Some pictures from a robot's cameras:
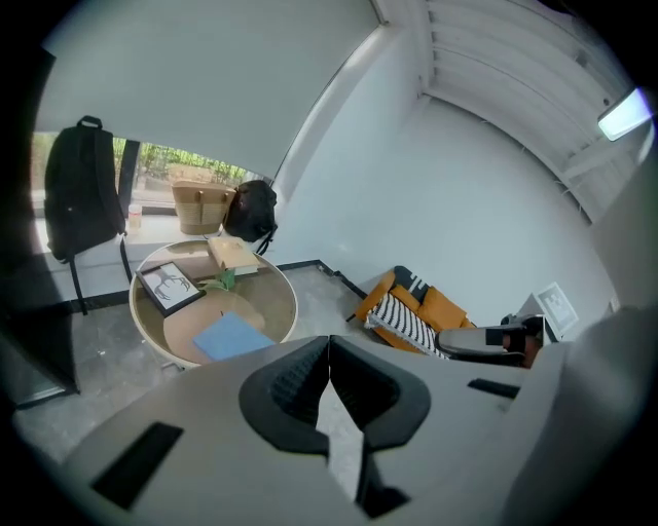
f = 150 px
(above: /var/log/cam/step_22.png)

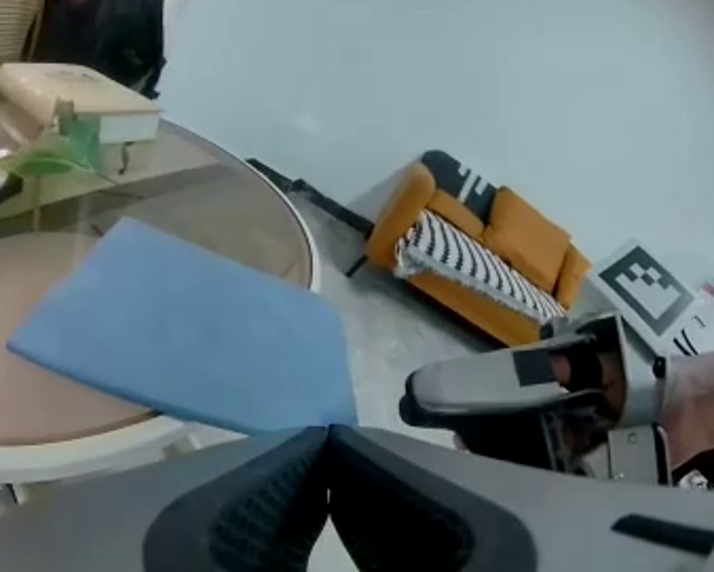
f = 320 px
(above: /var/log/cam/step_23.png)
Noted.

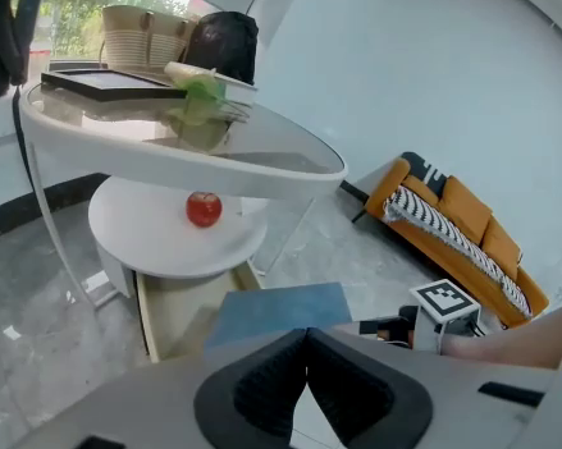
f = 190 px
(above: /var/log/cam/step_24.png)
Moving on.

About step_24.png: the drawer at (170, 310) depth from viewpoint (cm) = 37.3
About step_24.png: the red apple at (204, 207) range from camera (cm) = 41.3
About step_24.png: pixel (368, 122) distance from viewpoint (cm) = 156.6
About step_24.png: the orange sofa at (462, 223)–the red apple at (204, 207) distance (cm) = 178.4
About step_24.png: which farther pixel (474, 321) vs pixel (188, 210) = pixel (188, 210)
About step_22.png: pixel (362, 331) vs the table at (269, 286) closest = table at (269, 286)
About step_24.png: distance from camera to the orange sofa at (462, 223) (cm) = 117.0
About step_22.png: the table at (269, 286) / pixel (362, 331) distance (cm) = 114.9
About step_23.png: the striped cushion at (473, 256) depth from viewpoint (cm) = 133.4
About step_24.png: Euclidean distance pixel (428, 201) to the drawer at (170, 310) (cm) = 174.8
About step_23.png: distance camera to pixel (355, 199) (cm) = 192.1
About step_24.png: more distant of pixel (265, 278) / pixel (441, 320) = pixel (265, 278)
